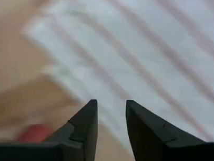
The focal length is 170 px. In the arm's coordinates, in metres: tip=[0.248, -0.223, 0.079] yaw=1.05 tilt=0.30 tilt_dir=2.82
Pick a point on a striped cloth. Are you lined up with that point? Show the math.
Striped cloth: at (164, 43)
Going straight down, the gripper lands at: (110, 89)
Offset right in the picture: about 0.059 m
Offset up in the picture: about 0.051 m
Picture right, in the arm's axes = (cos(yaw), sin(yaw)) = (cos(1.05), sin(1.05)) = (0.498, 0.867)
Picture up, in the arm's axes = (-sin(yaw), cos(yaw)) = (-0.867, 0.498)
Move = offset right * picture right + offset up * picture up = 0.059 * (0.498, 0.867) + 0.051 * (-0.867, 0.498) = (-0.015, 0.077) m
Goal = tip + move = (0.248, -0.223) + (-0.015, 0.077) = (0.233, -0.146) m
Distance to move = sqrt((-0.015)^2 + 0.077^2) = 0.078 m
Lined up (within 0.02 m)? 0.078 >= 0.02, so no
